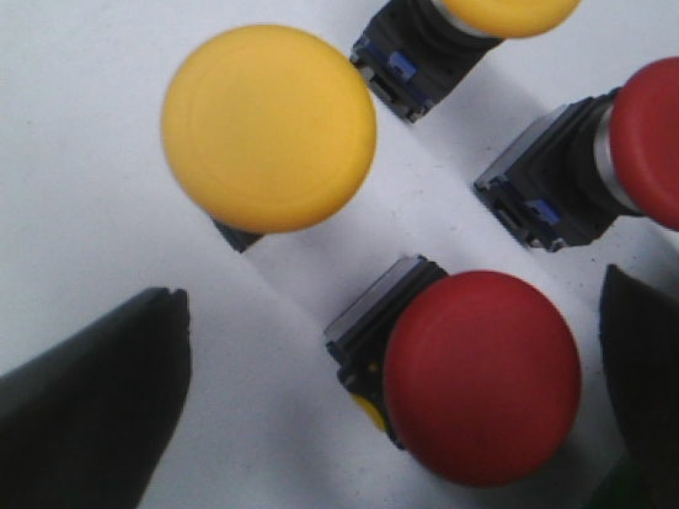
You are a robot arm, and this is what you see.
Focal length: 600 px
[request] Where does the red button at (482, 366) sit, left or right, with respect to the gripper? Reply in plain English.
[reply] Right, as far as I can tell.
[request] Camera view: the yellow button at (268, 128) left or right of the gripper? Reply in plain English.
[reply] It's left for the yellow button at (268, 128).
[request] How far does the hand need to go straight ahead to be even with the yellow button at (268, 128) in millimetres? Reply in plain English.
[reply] 7 millimetres ahead.
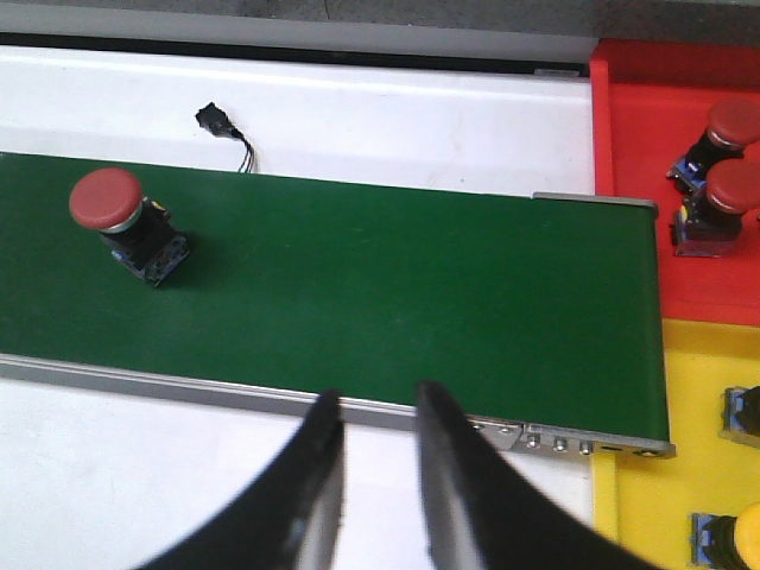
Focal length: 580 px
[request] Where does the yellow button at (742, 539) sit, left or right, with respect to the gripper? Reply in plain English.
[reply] Right, as far as I can tell.
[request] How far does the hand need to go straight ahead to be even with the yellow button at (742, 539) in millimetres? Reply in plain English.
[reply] 120 millimetres ahead.
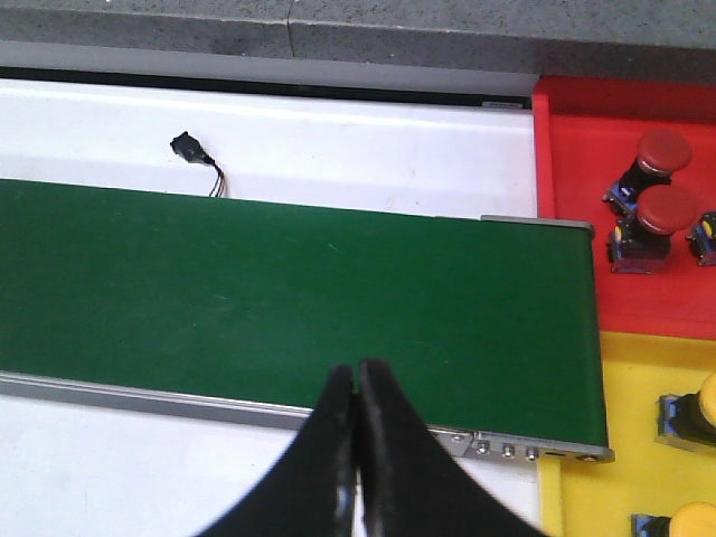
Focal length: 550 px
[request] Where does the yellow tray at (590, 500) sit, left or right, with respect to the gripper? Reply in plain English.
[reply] Right, as far as I can tell.
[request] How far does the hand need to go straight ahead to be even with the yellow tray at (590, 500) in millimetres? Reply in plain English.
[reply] 178 millimetres ahead.
